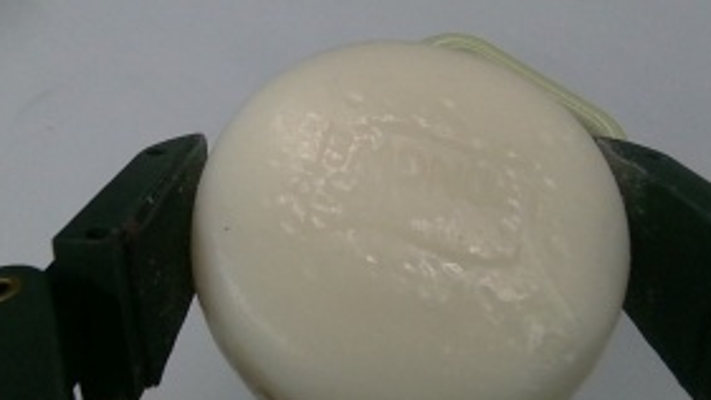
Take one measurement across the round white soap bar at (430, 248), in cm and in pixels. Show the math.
Physical size ≈ 6.1 cm
Endpoints: (196, 248), (626, 248)
Apparent size = 626 − 196 = 430 px
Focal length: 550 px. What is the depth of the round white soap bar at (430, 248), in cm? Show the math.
Depth = focal length × physical size ÷ apparent size = 550 × 6.1 ÷ 430 = 7.8 cm
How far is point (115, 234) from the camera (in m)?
0.07
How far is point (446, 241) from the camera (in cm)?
7.4
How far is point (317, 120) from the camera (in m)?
0.08
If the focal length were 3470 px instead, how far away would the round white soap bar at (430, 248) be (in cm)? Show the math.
Depth = focal length × physical size ÷ apparent size = 3470 × 6.1 ÷ 430 = 49.2 cm
